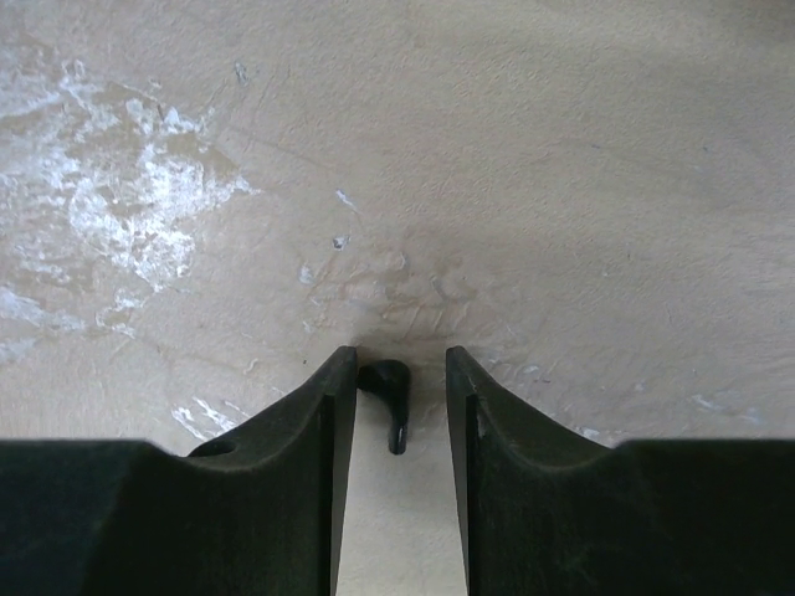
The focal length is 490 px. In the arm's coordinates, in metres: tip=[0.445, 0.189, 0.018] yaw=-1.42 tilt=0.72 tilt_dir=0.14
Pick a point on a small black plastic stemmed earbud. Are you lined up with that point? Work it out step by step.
Small black plastic stemmed earbud: pixel (385, 379)
Where the gripper would land, going straight down: (402, 352)
Gap right in the image ~ -0.005 m
Gap up in the image ~ -0.007 m
Image right, in the arm's axes = (cos(yaw), sin(yaw)) = (cos(-1.42), sin(-1.42)) = (0.150, -0.989)
Image up, in the arm's axes = (-sin(yaw), cos(yaw)) = (0.989, 0.150)
Move = gap right * image right + gap up * image up = -0.005 * (0.150, -0.989) + (-0.007) * (0.989, 0.150) = (-0.008, 0.004) m
Goal = tip + move = (0.445, 0.189) + (-0.008, 0.004) = (0.437, 0.193) m
Length of the move = sqrt((-0.008)**2 + 0.004**2) = 0.009 m
Lined up (within 0.02 m)? 0.009 < 0.02, so yes
